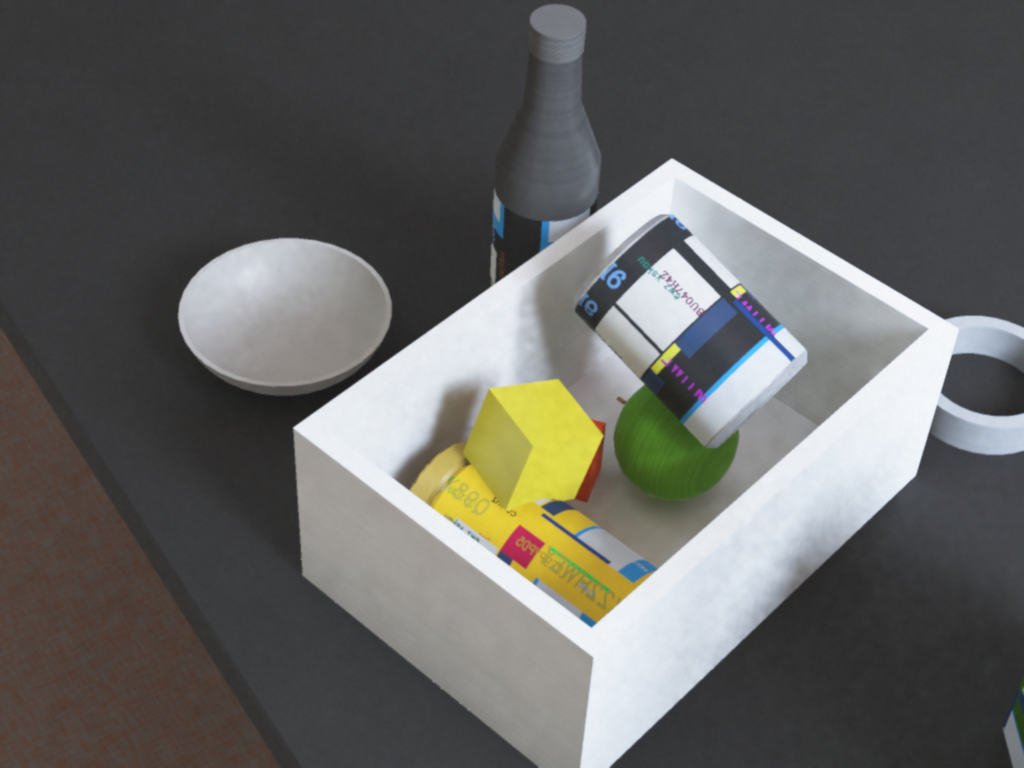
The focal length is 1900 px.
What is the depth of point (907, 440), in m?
1.058
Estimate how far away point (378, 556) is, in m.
0.961
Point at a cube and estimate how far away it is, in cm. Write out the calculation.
Location: (532, 443)
Opposite edges: (488, 390), (573, 497)
Apparent span = sqrt((573 - 488)^2 + (497 - 390)^2) = 137 px
Physical span: about 7.6 cm
Distance from the camera = focal length * physical span / apparent span = 1900 * 7.6 / 137 = 105.4 cm
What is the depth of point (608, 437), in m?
1.114
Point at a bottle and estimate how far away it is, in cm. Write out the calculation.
Location: (545, 147)
Opposite edges: (498, 144), (598, 149)
Apparent span = sqrt((598 - 498)^2 + (149 - 144)^2) = 100 px
Physical span: about 5.6 cm
Distance from the camera = focal length * physical span / apparent span = 1900 * 5.6 / 100 = 106.4 cm
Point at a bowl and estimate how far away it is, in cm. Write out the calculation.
Location: (285, 315)
Opposite edges: (178, 317), (390, 317)
Apparent span = 390 - 178 = 212 px
Physical span: about 12.6 cm
Distance from the camera = focal length * physical span / apparent span = 1900 * 12.6 / 212 = 112.9 cm
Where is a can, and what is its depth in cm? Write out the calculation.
Location: (688, 329)
Opposite edges: (612, 252), (762, 405)
Apparent span = sqrt((762 - 612)^2 + (405 - 252)^2) = 214 px
Physical span: about 11.0 cm
Distance from the camera = focal length * physical span / apparent span = 1900 * 11.0 / 214 = 97.7 cm
